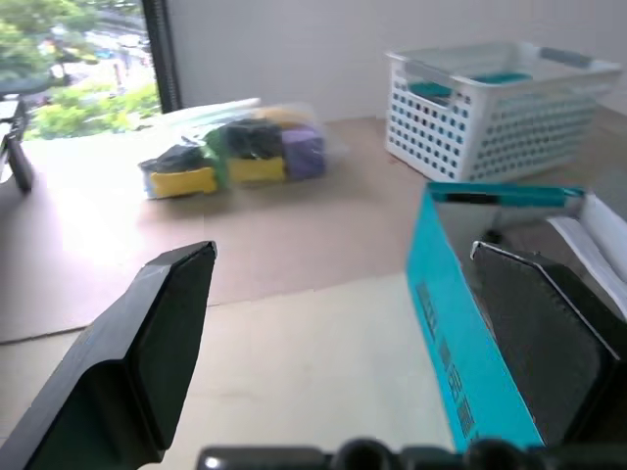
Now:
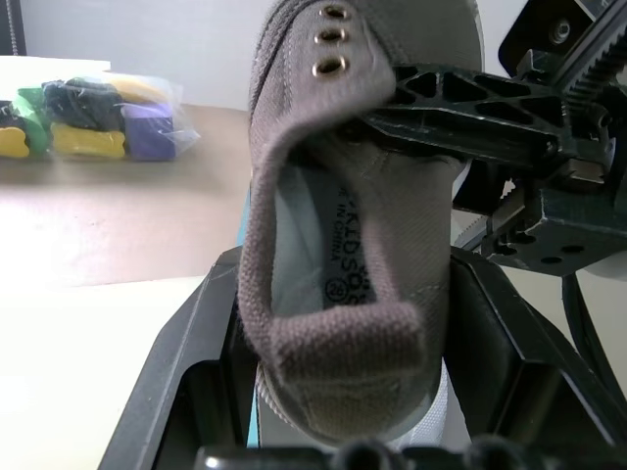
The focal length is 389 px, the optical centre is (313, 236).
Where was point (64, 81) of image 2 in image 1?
[237, 122]
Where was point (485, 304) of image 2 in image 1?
on the gripper
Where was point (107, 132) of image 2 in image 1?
[271, 159]
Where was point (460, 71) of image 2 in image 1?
out of view
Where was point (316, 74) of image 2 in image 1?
out of view
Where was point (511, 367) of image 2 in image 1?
on the gripper
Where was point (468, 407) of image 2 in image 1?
on the gripper
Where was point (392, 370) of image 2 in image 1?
out of view
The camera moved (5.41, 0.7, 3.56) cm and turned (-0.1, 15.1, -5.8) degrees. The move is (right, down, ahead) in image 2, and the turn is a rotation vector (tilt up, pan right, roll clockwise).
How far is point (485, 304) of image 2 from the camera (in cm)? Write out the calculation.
Match in image 1: it moves with the camera, so can't triangulate
Estimated depth ≈ 6.8 cm
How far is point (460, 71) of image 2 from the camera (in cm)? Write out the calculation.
Match in image 1: out of view, so can't triangulate
Estimated depth ≈ 8.8 cm
